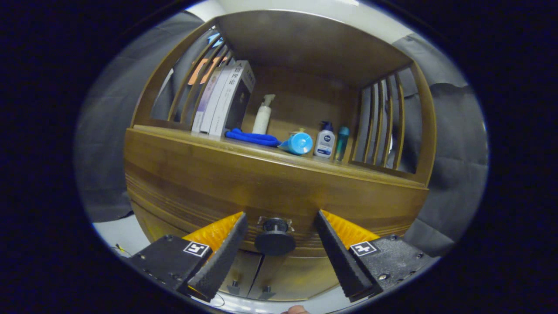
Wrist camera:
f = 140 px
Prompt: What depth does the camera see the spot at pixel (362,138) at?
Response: 443 mm

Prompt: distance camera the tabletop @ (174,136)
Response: 135 mm

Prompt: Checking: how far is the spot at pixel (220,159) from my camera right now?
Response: 133 mm

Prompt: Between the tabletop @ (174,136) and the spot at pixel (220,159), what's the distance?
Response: 80 mm

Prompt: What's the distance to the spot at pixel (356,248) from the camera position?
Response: 62 mm

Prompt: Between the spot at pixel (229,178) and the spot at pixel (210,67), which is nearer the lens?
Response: the spot at pixel (229,178)

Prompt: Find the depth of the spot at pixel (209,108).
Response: 316 mm

